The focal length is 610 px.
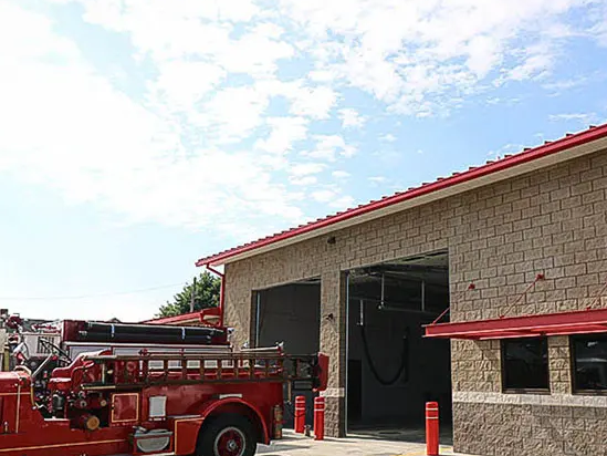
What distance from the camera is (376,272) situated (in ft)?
52.0

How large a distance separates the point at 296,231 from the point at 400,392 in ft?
32.2

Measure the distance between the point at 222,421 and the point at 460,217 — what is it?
6141mm

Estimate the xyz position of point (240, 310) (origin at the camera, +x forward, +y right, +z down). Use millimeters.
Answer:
(18710, -1895, 2587)

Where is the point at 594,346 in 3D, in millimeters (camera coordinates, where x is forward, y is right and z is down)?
(9415, 4735, 1937)

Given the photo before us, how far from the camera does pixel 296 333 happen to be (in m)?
19.7

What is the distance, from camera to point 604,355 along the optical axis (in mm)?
9262

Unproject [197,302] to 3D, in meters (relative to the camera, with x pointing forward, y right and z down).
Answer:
(39.02, -6.66, 4.88)

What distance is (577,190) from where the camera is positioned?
1004 centimetres

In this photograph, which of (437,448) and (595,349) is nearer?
(595,349)

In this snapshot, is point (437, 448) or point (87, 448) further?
point (437, 448)

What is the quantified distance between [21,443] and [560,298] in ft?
27.4

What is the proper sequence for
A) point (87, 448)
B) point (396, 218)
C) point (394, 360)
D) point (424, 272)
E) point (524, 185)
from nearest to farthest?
point (87, 448) → point (524, 185) → point (396, 218) → point (424, 272) → point (394, 360)

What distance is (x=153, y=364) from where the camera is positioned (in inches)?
354

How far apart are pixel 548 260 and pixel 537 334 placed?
4.28ft

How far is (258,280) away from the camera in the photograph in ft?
59.2

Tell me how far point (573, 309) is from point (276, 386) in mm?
5056

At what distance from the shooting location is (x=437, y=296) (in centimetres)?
2113

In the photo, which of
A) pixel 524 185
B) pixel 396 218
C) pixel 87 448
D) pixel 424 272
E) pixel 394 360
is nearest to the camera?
pixel 87 448

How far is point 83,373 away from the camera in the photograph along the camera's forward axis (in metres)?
8.52

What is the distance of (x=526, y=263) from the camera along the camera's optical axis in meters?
10.6

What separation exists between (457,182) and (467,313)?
255cm
